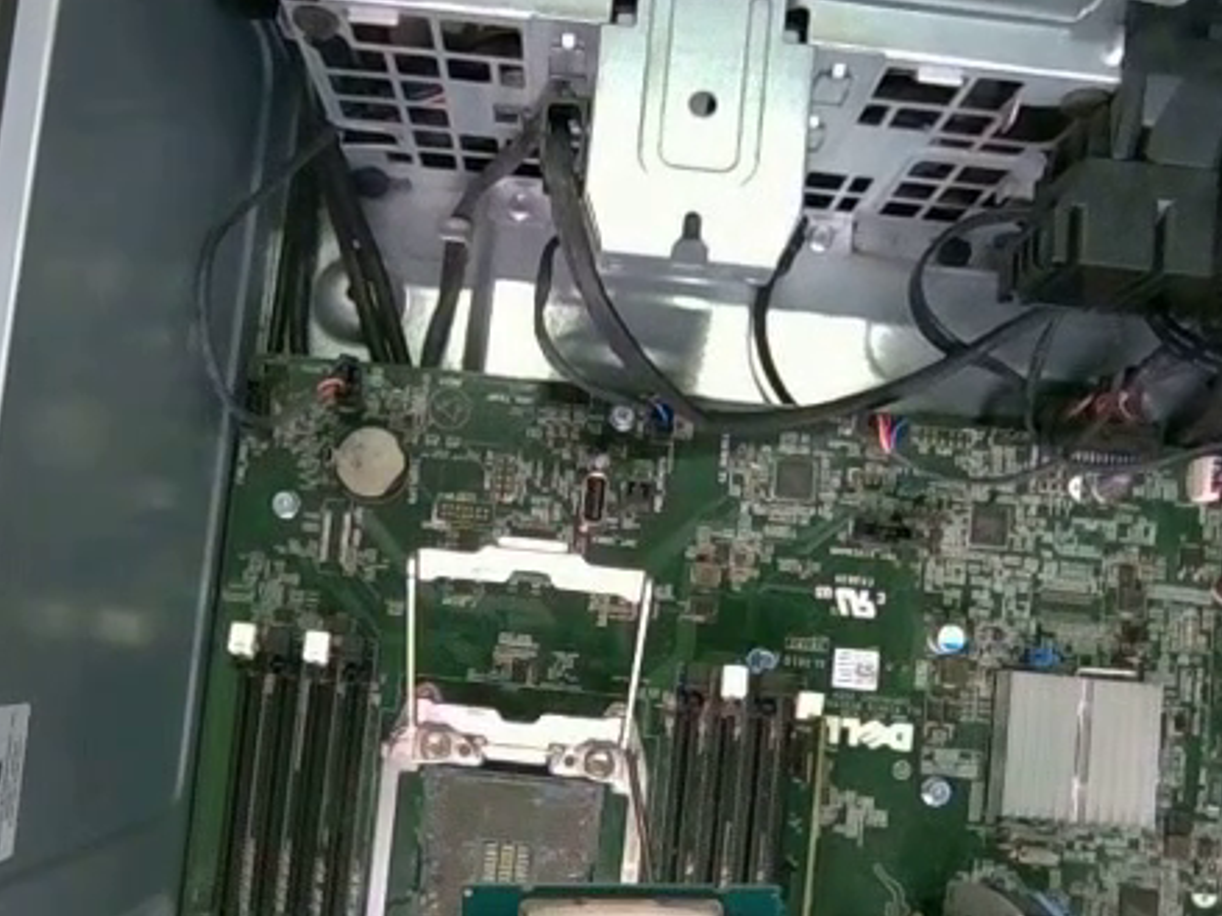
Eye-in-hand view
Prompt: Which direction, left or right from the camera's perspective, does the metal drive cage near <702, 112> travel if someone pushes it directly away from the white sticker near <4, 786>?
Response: right

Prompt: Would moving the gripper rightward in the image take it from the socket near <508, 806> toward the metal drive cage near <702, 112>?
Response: yes

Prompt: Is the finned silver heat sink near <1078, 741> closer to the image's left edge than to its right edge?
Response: no

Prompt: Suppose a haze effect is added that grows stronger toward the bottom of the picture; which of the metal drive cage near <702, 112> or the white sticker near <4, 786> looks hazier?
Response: the white sticker

